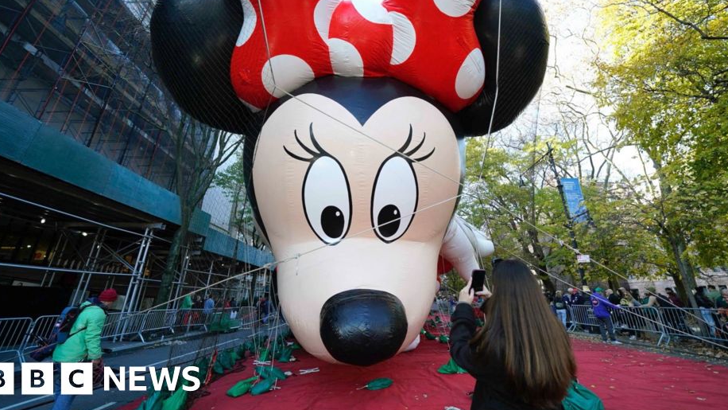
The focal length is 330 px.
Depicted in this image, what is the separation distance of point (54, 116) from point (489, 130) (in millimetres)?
14637

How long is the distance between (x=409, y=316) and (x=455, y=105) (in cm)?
194

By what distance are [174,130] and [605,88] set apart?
12916mm

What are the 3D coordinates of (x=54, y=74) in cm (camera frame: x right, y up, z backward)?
(-1041, 441, -1129)

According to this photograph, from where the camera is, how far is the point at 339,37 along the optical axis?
2703 mm

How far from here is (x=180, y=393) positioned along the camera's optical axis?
324 cm

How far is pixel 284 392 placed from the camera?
148 inches

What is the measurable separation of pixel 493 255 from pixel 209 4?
49.0 feet

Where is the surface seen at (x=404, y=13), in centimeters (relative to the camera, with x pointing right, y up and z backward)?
(34, 157, -267)

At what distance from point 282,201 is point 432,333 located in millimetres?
7145

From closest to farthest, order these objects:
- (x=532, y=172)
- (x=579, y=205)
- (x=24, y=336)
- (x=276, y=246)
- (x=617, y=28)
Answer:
(x=276, y=246) → (x=24, y=336) → (x=617, y=28) → (x=579, y=205) → (x=532, y=172)

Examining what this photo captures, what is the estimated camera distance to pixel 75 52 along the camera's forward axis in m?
11.2

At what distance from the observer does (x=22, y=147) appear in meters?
6.53

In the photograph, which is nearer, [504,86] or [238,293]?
[504,86]

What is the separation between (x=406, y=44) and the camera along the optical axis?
2739 mm

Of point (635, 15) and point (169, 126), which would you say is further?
point (169, 126)

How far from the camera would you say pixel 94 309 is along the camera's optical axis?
3.46m

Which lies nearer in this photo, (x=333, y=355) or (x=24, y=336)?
(x=333, y=355)

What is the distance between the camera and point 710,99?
21.4 ft

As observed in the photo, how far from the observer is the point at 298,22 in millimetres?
2675

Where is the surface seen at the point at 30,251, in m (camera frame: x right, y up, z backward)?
(-11.53, -1.61, -11.75)

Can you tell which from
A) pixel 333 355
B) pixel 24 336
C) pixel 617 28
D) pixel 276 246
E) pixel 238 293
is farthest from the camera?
pixel 238 293

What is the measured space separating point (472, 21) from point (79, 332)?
4.79m
